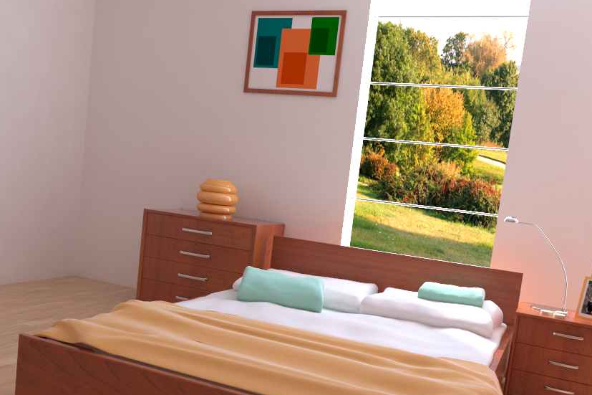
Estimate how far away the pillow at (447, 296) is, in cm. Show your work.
Edges: (418, 289), (484, 298)
True span ≈ 33.4 cm
Apparent span = √((484 - 418)² + (298 - 289)²) = 67 px
Focal length ≈ 630 px
Distance from the camera = focal length × true span / apparent span = 630 × 33.4 / 67 = 314.1 cm
